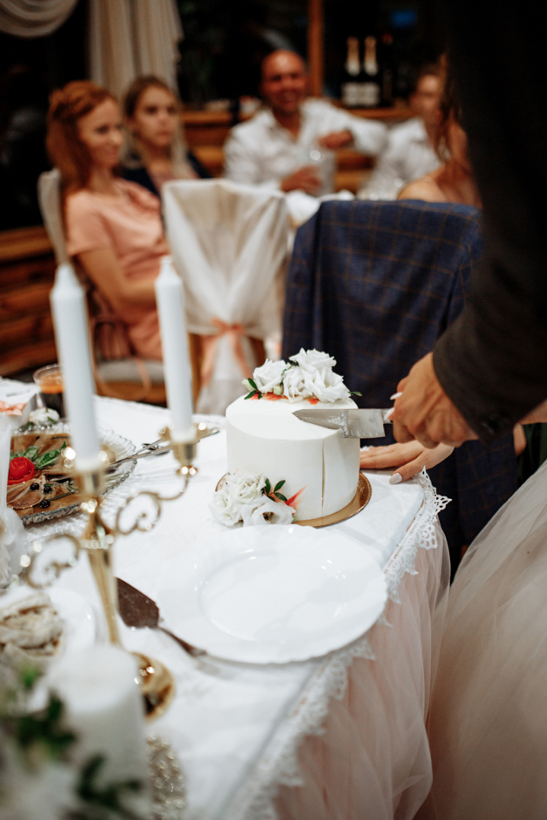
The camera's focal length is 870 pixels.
What's the as-the-crow-flies distance from the white wedding cake at (295, 440) to the white candle at (74, 364) (m)? A rough figure will do.
0.42 metres

What's the as-the-crow-flies distance from the white ceramic plate at (273, 594) to the gold candelabra at (102, 559) (m)? A rough figure will do.
0.24 metres

how long the white ceramic plate at (273, 594) is (m)? A rough figure will do.
0.28 metres

Need to know how long the white candle at (74, 364) is before moving on. Use m. A rough figure will do.
0.20 metres

Estimate the white candle at (74, 364)'s real width, not how big it looks in the image. Use m. A rough figure will do.
0.03 metres

The gold candelabra or the white wedding cake: which one is nearer the camera?
the gold candelabra

Is the white wedding cake more than 0.5 metres in width?
no

How long is the gold candelabra at its longest point (m)? A rough figure will do.
0.31 metres

